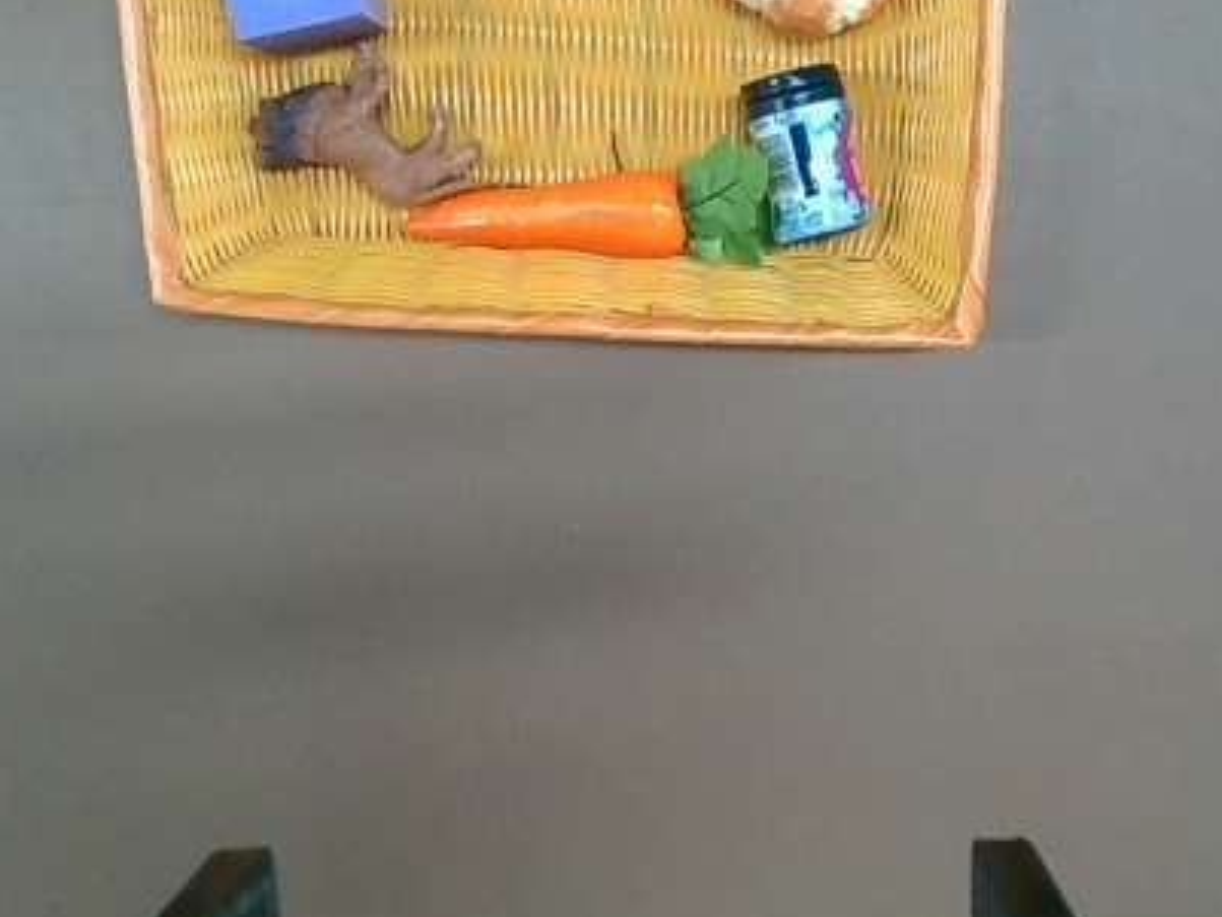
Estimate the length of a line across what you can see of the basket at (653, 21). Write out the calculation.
Actual span ≈ 39.5 cm
Endpoints: (120, 21), (1001, 21)
Span in the image = 1001 − 120 = 881 px
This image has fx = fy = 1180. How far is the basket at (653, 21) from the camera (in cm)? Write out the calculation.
Depth = focal length × actual span / span in the image = 1180 × 39.5 / 881 = 52.9 cm
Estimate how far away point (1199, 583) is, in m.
0.64
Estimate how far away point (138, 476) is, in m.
0.63
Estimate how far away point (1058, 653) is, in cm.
64.5
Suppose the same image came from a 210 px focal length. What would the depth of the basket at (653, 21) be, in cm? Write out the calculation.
Depth = focal length × actual span / span in the image = 210 × 39.5 / 881 = 9.4 cm
